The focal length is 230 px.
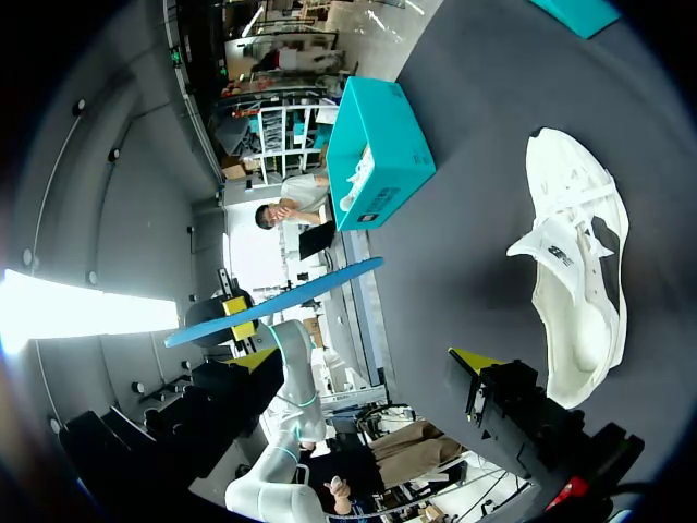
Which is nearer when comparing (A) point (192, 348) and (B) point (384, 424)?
(B) point (384, 424)

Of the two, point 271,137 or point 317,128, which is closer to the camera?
point 271,137

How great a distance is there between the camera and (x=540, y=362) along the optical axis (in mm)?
243

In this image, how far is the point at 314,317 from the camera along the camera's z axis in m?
4.377

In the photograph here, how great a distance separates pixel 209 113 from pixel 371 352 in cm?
441.9

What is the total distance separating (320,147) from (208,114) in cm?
226.9

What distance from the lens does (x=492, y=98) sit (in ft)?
0.787

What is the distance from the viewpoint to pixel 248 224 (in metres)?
4.509

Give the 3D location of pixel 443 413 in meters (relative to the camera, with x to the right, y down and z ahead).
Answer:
(0.212, 0.394, 0.505)

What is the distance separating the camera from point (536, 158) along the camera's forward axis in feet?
0.589

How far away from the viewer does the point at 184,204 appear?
3667 millimetres

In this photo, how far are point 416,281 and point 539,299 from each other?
0.415m

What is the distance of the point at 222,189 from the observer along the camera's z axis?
4377 mm

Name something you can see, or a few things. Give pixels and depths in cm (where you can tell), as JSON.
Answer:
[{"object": "insole", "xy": [278, 304], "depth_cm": 17.2}, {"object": "shoe", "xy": [577, 263]}]

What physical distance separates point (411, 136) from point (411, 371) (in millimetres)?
663

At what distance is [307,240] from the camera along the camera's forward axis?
4.621ft

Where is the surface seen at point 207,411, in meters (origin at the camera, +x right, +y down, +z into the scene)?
(-0.050, 0.045, 0.049)

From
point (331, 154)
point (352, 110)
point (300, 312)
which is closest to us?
point (352, 110)
